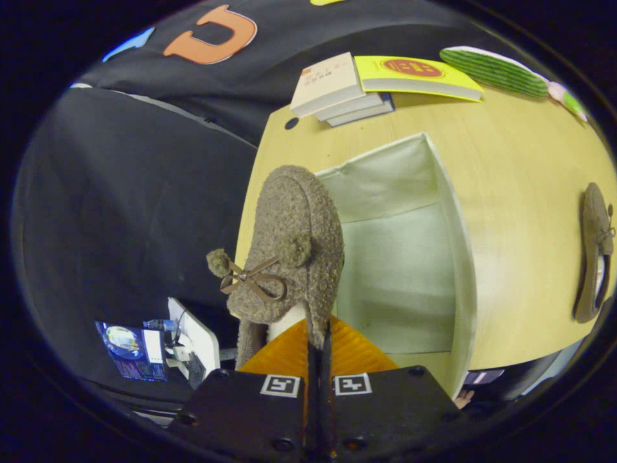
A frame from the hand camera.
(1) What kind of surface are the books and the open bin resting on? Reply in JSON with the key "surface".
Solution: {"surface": "light wooden table"}
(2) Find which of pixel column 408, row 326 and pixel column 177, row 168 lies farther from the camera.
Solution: pixel column 177, row 168
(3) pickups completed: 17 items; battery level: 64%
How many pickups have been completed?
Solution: 17 items have been picked up so far.
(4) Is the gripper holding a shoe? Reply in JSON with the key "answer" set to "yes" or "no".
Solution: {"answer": "yes"}
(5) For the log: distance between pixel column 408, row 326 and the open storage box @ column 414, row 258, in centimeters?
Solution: 12.6
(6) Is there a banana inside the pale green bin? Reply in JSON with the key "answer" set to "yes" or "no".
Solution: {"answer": "no"}
